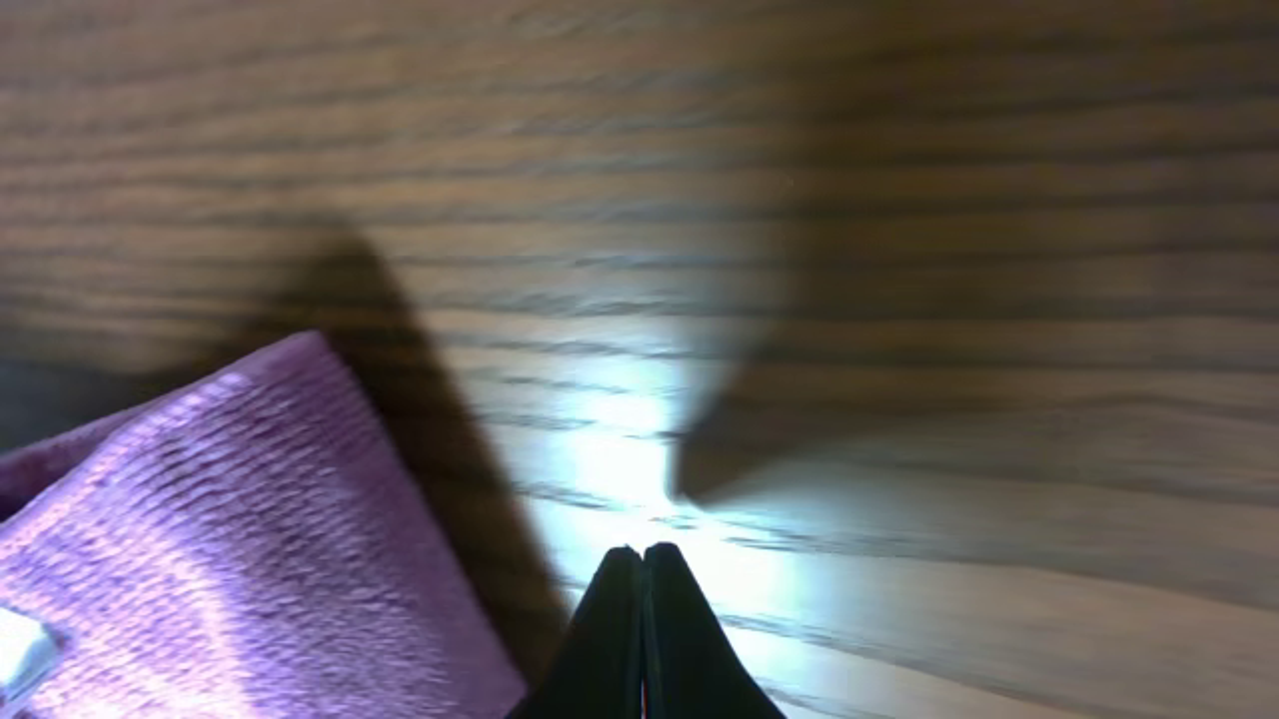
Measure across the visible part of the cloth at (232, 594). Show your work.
Physical size ≈ 7.7 cm
Edges: (58, 667), (429, 512)
Size in the image = √((429 − 58)² + (667 − 512)²) = 402 px
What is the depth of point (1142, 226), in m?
0.074
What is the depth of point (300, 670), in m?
0.109
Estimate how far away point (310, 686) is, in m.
0.110
